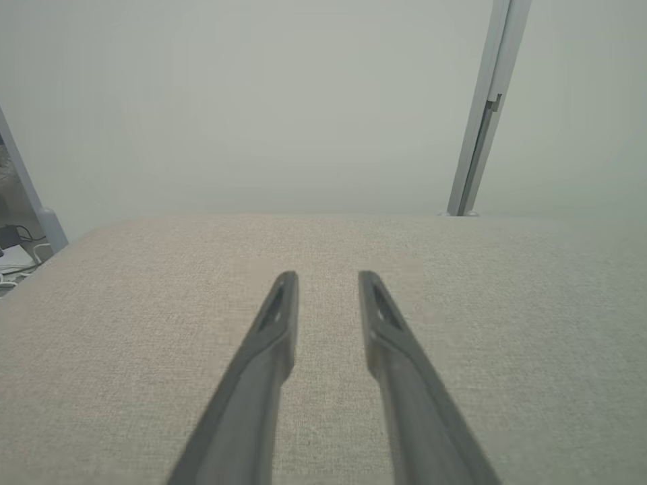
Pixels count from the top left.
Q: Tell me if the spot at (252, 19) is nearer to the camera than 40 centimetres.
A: no
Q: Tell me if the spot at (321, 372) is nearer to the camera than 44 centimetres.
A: yes
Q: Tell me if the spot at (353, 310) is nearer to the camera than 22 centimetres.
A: no
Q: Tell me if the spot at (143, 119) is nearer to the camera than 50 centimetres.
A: no
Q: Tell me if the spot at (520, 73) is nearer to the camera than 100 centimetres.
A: yes
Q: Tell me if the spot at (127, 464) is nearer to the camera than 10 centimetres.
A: no
